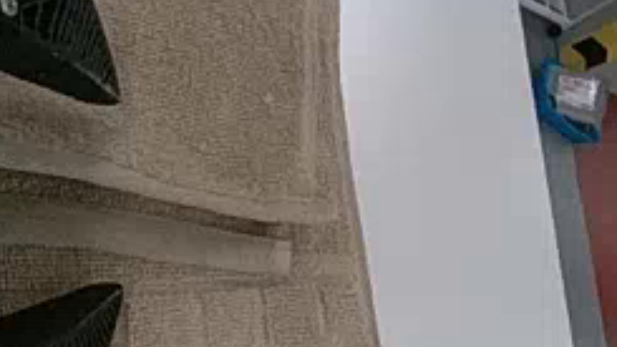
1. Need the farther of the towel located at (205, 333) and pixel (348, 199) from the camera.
pixel (348, 199)
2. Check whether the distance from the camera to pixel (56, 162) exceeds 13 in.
no
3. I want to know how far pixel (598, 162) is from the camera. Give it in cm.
211.0 cm
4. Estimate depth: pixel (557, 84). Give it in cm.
190.0 cm
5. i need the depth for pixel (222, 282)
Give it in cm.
21.9 cm
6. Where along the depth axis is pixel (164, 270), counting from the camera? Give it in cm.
20.8 cm
